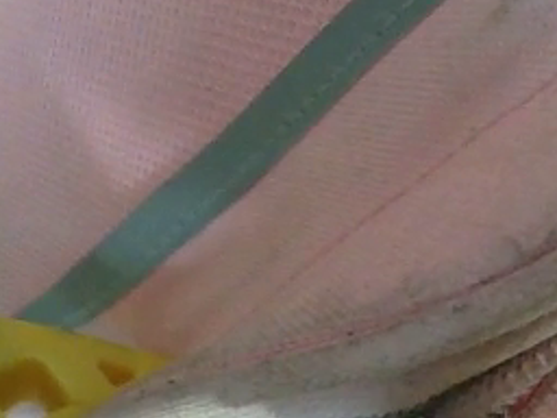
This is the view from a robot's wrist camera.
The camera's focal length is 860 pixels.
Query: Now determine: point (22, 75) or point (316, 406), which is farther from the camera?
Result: point (22, 75)
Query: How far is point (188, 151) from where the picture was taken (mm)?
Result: 152
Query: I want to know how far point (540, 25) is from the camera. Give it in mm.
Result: 105
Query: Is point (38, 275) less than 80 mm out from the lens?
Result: no
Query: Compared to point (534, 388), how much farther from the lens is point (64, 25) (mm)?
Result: 62
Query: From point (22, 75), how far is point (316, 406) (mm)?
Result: 104
